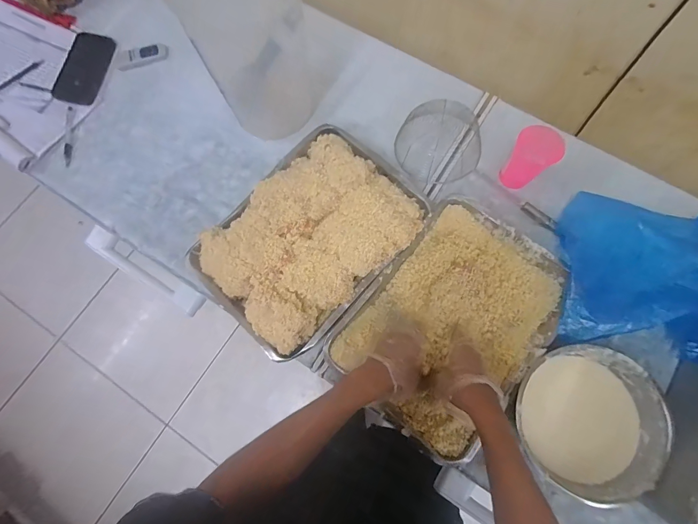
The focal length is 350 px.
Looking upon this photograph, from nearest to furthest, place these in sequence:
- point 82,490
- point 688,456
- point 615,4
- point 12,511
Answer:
point 688,456 < point 615,4 < point 12,511 < point 82,490

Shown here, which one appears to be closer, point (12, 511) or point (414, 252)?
point (414, 252)

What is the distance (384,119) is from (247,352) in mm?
1145

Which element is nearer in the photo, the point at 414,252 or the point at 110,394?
the point at 414,252

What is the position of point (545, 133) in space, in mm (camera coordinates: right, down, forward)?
(327, -213, 575)

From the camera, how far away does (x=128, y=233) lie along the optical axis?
26.70 inches

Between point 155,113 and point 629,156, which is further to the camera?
point 629,156

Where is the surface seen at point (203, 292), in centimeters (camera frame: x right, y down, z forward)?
(-28.3, 6.0, 67.1)

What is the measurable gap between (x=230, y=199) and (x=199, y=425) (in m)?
1.165

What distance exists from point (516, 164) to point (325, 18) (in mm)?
519

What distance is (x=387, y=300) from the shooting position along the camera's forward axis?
0.626 metres

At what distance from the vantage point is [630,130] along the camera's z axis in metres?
0.836

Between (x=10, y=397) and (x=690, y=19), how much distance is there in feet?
8.112

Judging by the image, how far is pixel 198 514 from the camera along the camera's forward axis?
1.226ft

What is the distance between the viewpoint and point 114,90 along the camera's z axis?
0.773m

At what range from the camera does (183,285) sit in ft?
2.247

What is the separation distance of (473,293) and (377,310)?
0.560 ft

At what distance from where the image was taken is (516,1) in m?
0.753

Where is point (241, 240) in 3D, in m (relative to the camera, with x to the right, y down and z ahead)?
(-0.186, -0.036, 0.597)

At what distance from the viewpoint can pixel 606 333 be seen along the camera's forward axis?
53.9 cm

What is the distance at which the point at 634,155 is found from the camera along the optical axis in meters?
0.878

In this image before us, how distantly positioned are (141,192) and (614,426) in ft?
3.166

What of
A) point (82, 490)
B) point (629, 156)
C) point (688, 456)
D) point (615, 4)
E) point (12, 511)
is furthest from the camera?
point (82, 490)
